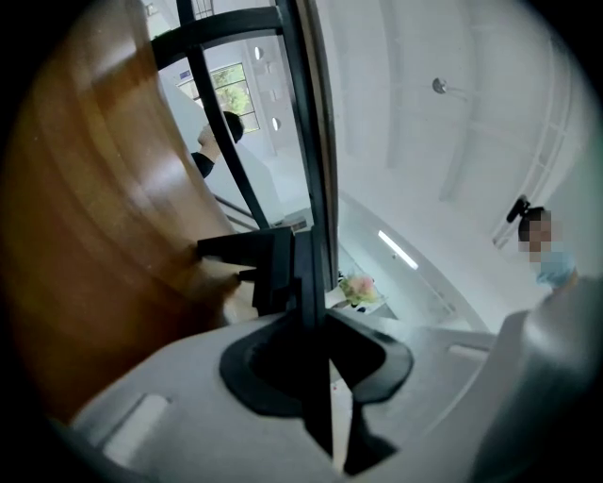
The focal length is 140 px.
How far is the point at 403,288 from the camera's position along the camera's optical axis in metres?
3.172

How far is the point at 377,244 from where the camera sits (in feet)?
12.812

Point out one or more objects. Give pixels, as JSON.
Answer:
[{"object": "black handset", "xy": [274, 262]}]

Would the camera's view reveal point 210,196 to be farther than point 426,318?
No

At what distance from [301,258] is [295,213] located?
3.685m

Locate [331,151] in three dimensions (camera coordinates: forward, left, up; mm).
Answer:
(325, -61, 227)

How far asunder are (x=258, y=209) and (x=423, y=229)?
2377mm

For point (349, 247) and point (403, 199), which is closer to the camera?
point (403, 199)

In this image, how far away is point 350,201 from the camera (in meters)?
2.711

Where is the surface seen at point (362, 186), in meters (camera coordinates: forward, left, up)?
(2.786, -1.156, 1.145)

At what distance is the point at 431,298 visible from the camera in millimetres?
2789

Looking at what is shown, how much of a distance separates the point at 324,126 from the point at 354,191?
272.0 centimetres

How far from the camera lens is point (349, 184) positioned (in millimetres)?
2911

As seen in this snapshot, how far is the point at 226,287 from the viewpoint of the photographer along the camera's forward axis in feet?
0.533

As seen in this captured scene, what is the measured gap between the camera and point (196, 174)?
177 mm

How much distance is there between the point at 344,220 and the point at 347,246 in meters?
0.915

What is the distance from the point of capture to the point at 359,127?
3189 millimetres

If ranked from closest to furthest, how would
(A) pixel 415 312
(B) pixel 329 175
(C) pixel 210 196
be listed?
(C) pixel 210 196 < (B) pixel 329 175 < (A) pixel 415 312
